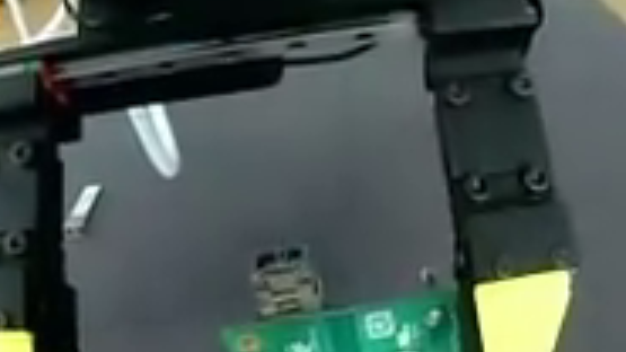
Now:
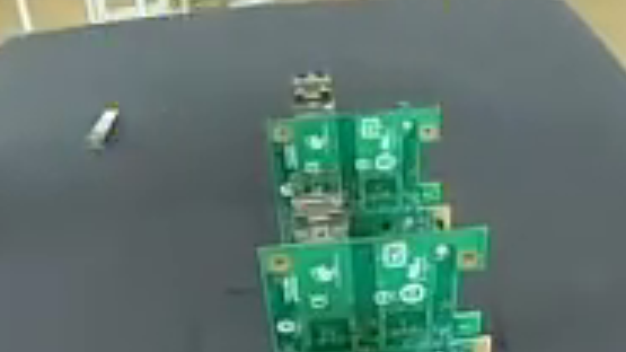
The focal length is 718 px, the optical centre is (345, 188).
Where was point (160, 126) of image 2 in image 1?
[149, 194]
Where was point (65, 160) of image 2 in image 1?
hidden
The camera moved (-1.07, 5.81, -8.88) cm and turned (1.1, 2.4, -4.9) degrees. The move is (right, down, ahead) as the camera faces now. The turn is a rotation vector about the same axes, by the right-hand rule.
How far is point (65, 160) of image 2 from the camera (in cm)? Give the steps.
Same point in image 1: hidden, so can't triangulate
Depth ~ 55.4 cm
